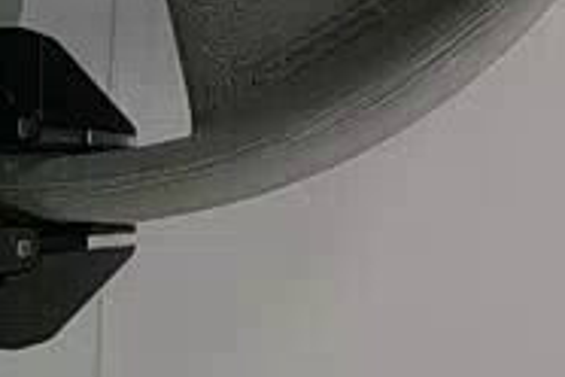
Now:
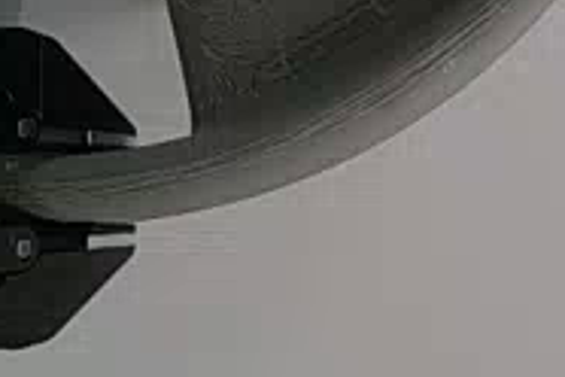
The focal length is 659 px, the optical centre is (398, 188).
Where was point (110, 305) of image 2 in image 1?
[344, 320]
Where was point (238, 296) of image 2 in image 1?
[473, 313]
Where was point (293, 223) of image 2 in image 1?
[530, 241]
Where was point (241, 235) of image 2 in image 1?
[477, 253]
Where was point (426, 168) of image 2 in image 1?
out of view
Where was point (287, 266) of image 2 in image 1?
[523, 284]
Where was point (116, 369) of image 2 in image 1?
out of view
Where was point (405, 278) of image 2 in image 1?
out of view
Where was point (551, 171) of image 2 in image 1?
out of view
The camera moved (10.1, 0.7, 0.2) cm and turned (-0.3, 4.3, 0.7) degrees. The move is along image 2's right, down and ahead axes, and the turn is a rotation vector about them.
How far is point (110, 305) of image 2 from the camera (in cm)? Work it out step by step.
Match in image 1: (344, 320)
Lens distortion: small
Without the rotation = (344, 320) rotated by (0.3, -4.3, -0.7) degrees = (296, 319)
Disparity in x = 296 - 110 = 186 px
Pixels from centre = 296 - 398 = -102 px
Depth = (focal length * move right - pixels from centre * move ahead) / disparity = (659 * 10.1 - (-102) * 0.2) / 186 = (6655.9 - (-20.4)) / 186 = 6676.3 / 186 = 35.9 cm
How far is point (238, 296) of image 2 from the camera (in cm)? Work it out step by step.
Match in image 1: (473, 313)
Lens distortion: small
Without the rotation = (473, 313) rotated by (0.3, -4.3, -0.7) degrees = (425, 308)
Disparity in x = 425 - 238 = 187 px
Pixels from centre = 425 - 398 = 27 px
Depth = (focal length * move right - pixels from centre * move ahead) / disparity = (659 * 10.1 - 27 * 0.2) / 187 = (6655.9 - 5.4) / 187 = 6650.5 / 187 = 35.6 cm
